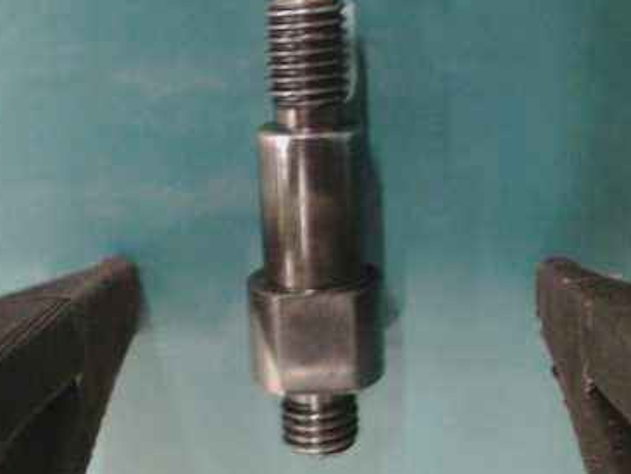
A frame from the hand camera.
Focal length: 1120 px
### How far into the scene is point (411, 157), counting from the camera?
0.156 metres

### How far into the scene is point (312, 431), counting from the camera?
0.153 metres

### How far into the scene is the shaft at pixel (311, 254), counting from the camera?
0.147 metres

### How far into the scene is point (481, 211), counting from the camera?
0.160 metres

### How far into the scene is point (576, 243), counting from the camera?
0.164 metres

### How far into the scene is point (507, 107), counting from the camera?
0.155 metres

